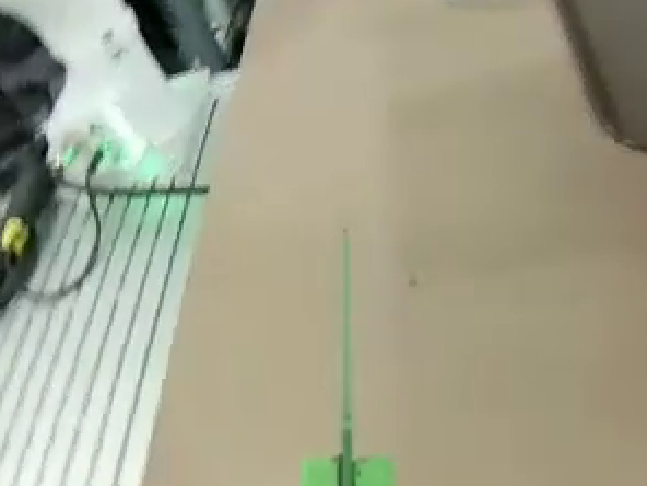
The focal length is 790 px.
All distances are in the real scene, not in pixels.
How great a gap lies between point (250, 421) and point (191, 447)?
0.146 ft

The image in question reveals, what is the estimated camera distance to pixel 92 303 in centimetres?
85.8

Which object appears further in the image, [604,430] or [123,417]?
[123,417]

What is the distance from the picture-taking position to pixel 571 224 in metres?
0.548

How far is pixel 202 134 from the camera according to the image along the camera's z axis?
1027mm

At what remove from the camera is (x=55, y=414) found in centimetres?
75.5

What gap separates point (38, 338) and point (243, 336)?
38.9 centimetres

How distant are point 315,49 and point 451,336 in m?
0.429

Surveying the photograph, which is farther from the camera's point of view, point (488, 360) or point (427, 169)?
point (427, 169)

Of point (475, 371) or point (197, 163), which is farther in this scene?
point (197, 163)

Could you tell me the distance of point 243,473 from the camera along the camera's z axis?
0.481m

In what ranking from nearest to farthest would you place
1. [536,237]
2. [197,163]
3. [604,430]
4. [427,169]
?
[604,430], [536,237], [427,169], [197,163]

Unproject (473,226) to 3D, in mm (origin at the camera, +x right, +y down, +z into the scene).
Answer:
(111, -13, 576)

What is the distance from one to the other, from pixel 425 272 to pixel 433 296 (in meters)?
0.025

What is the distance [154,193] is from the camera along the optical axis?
0.905 meters

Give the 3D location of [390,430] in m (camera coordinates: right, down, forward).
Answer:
(0.041, 0.116, 0.473)

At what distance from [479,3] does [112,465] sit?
59.8 cm

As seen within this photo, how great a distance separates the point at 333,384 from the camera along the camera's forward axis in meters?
0.512

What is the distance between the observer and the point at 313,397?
0.509m

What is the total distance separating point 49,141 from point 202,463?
68.1 centimetres

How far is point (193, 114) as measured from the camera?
1057mm

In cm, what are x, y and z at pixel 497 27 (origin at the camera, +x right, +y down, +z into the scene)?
(17.5, -22.0, 76.0)

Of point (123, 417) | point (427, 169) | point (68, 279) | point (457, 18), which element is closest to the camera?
point (427, 169)
